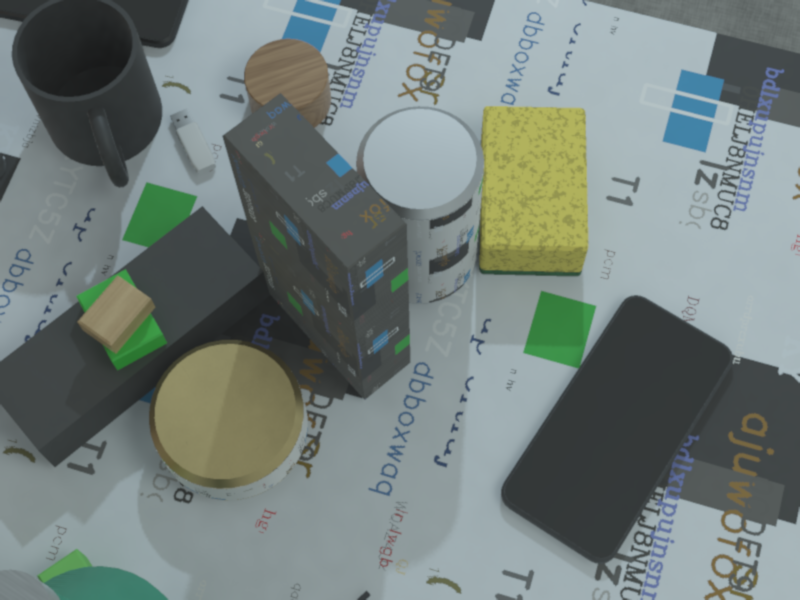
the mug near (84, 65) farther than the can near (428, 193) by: 16.3 centimetres
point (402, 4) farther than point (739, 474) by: 12.1 centimetres
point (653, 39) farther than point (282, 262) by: 15.5 centimetres
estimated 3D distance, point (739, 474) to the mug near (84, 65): 46.9 centimetres
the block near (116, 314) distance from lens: 70.9 centimetres
